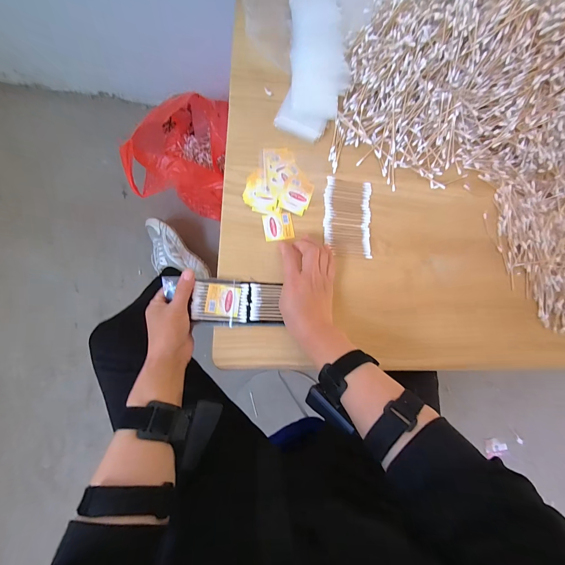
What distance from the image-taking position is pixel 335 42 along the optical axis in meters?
0.426

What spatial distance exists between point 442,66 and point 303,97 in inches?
9.15

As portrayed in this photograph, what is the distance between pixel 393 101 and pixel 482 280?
0.324 meters

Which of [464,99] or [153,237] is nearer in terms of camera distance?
[464,99]

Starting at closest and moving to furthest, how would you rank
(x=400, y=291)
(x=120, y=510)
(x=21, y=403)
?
(x=120, y=510)
(x=400, y=291)
(x=21, y=403)

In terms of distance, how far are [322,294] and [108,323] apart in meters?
0.385

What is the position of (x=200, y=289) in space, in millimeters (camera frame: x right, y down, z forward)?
(-108, 9, 361)

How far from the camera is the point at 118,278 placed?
85.9 centimetres

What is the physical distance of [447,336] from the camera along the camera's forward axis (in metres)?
0.439

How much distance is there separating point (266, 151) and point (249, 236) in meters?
0.134

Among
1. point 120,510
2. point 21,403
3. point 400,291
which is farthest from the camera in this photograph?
point 21,403

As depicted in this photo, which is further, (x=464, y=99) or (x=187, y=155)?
(x=187, y=155)

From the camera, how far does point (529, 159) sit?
45.8 cm

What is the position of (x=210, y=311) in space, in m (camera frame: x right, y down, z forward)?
(-0.095, 0.038, 0.359)

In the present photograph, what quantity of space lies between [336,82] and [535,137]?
1.093 ft

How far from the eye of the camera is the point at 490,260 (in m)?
0.457

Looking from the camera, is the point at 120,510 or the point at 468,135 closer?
the point at 120,510

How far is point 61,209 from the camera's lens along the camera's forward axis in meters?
0.849

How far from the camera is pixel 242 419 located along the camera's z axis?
0.425m

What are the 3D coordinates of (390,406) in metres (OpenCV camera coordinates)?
(0.101, 0.115, 0.255)

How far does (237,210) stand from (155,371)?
23.5 centimetres

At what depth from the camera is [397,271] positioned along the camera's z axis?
42.3cm

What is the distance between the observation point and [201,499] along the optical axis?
1.078 ft
